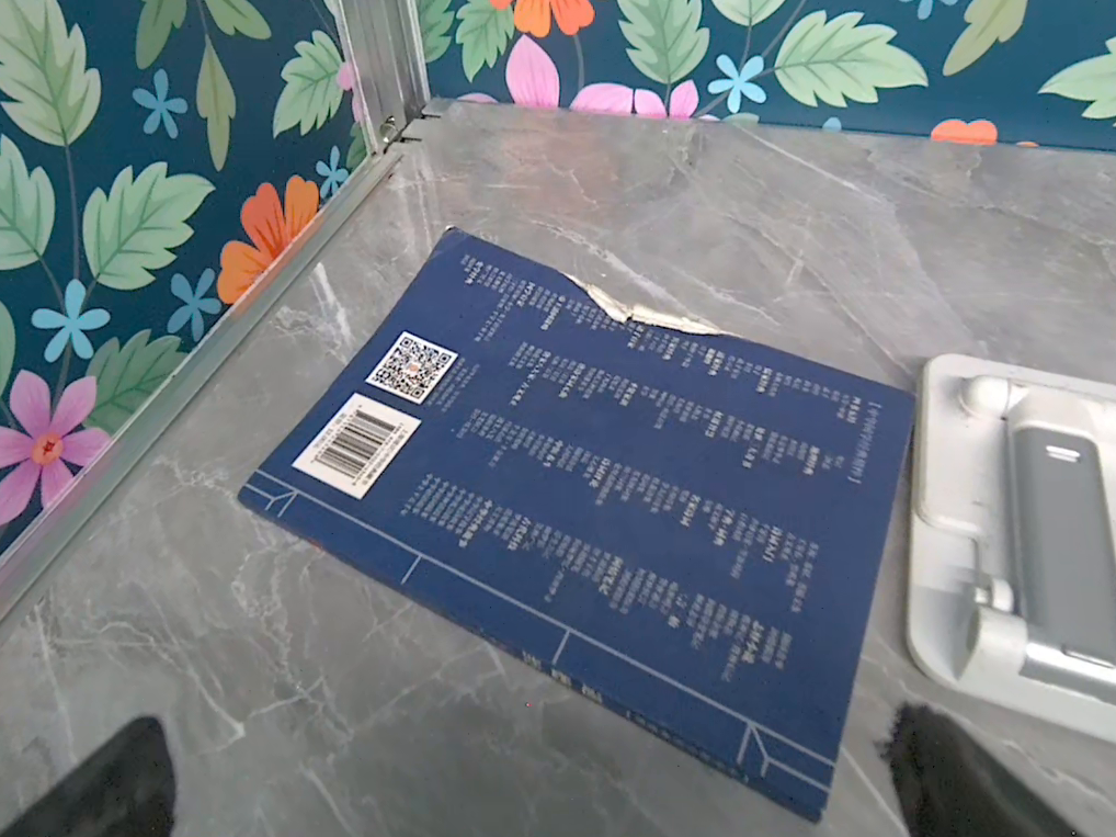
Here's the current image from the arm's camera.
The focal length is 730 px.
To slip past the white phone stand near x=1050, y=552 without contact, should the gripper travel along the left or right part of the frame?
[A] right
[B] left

[B] left

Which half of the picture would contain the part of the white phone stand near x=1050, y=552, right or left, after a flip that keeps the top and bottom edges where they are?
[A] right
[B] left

[B] left

